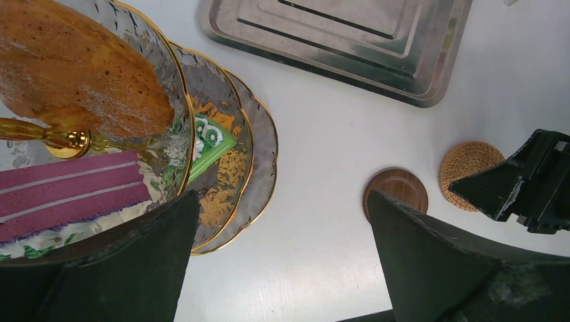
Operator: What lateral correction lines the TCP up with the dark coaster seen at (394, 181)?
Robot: 150 millimeters right
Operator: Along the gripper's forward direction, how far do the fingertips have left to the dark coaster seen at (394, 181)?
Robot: 148 millimeters
